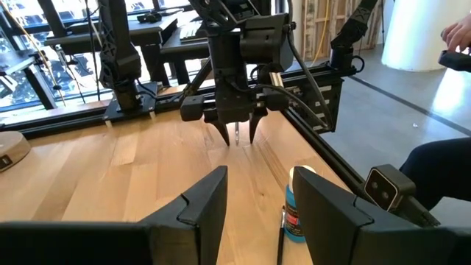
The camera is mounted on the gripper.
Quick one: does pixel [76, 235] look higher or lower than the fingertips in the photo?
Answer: lower
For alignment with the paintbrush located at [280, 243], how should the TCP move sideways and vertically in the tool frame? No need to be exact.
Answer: 2 in right / 6 in down
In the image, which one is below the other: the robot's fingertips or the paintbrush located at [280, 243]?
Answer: the paintbrush located at [280, 243]
